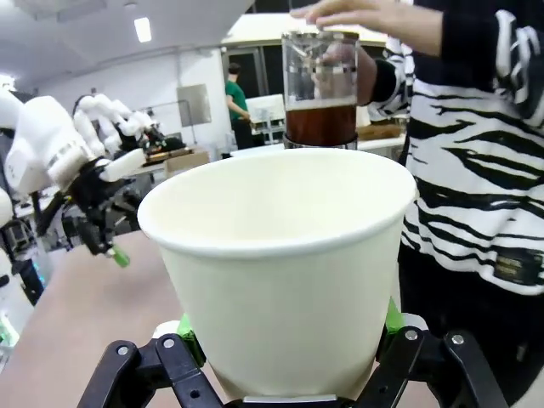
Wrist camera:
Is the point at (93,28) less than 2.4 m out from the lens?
No
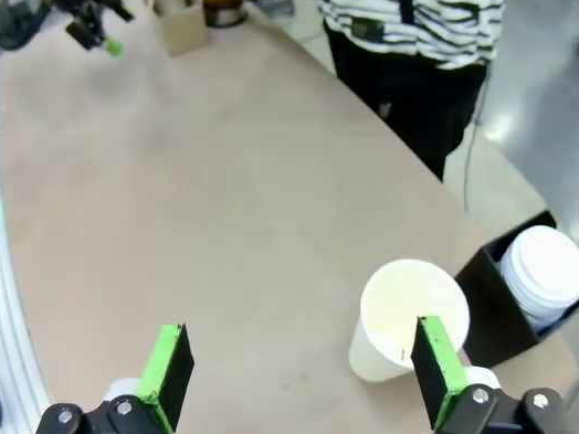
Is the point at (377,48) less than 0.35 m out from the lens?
No
